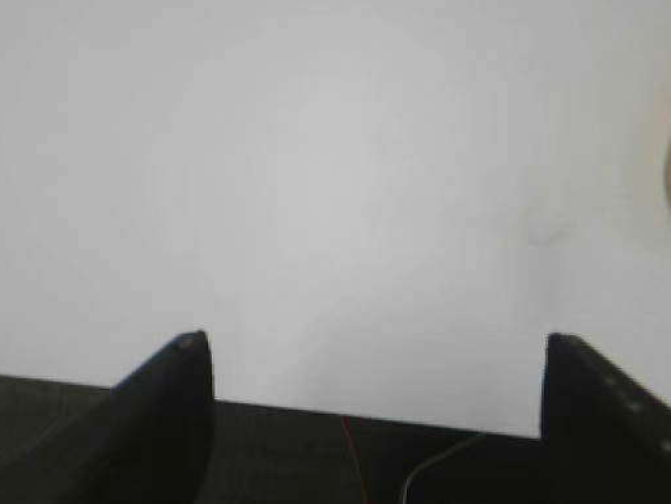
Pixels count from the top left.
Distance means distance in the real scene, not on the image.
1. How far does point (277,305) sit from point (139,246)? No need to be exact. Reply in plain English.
About 7 cm.
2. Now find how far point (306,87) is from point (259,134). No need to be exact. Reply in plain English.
Close to 3 cm.
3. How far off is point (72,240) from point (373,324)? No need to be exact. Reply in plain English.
Looks like 14 cm.
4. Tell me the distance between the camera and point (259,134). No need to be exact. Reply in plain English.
Close to 30 cm.
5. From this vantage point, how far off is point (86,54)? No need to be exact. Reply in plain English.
The depth is 32 cm.
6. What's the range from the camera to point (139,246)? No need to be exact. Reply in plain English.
Around 30 cm.
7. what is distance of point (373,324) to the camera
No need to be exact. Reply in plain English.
29 cm.
